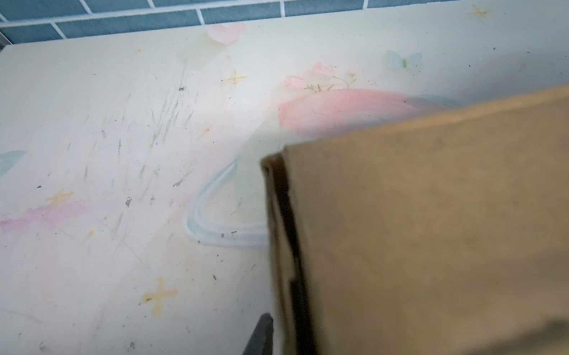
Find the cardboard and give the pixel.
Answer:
(444, 227)

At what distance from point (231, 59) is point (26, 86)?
256mm

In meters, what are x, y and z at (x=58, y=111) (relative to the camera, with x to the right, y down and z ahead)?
(-0.258, -0.071, 0.291)

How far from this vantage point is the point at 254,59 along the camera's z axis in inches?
12.04

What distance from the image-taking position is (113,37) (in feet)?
1.175

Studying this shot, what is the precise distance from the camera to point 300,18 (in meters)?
0.343

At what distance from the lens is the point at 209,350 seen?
0.153m

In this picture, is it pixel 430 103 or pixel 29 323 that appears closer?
pixel 29 323

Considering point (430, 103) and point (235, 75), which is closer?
point (430, 103)

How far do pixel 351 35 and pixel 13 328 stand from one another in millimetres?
412

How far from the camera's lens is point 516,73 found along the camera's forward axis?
25.3 cm

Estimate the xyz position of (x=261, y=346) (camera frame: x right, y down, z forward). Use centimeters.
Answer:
(-0.7, 4.9, 7.4)

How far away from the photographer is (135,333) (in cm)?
16.3

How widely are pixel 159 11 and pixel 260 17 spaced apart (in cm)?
15.0

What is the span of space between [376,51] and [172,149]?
0.256 metres

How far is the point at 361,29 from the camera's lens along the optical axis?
31.8cm

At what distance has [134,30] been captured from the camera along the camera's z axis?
397 millimetres

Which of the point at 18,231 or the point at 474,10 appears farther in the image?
the point at 474,10
